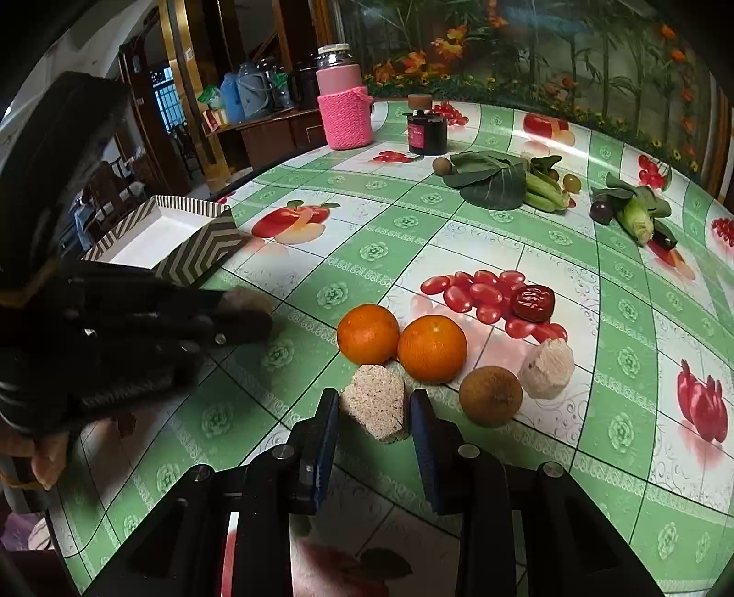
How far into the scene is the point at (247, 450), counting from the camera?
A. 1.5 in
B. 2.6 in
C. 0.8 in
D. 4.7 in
D
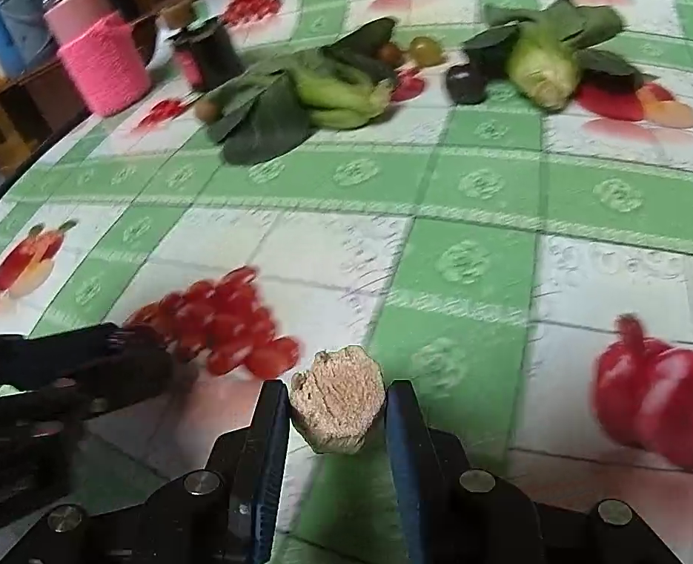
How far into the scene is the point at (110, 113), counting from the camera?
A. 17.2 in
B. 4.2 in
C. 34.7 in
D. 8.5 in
A
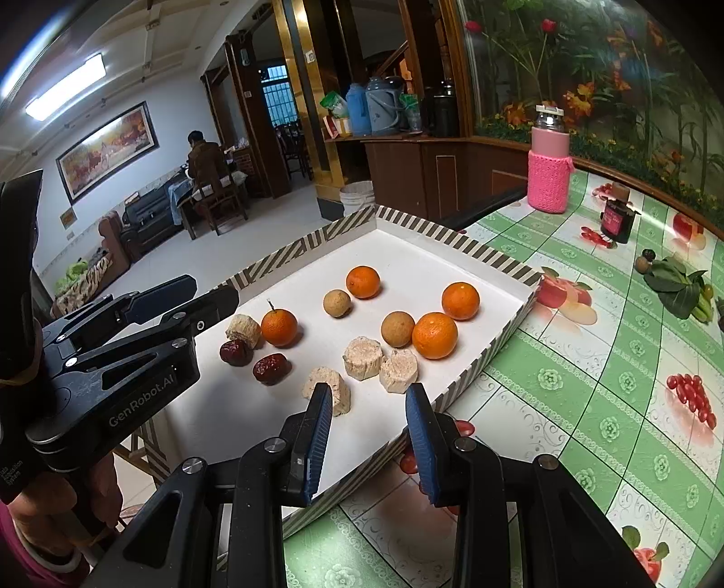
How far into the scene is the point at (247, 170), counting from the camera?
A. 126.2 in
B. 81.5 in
A
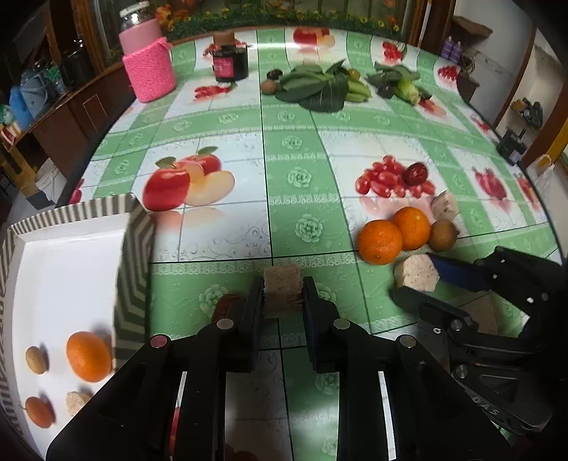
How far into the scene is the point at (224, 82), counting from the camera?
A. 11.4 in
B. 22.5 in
A
